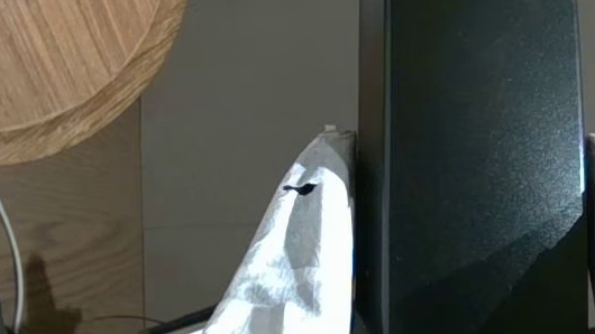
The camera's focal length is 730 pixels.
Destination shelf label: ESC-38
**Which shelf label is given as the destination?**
The destination shelf label is ESC-38.

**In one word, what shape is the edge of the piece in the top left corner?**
Curved

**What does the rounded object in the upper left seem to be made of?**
Wood or wood-look material

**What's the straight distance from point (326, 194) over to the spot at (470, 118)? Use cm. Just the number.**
2.2

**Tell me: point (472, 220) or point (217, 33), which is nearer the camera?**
point (472, 220)

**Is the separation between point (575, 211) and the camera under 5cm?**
Nope

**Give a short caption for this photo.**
Pale wrinkled taper beside a black surface

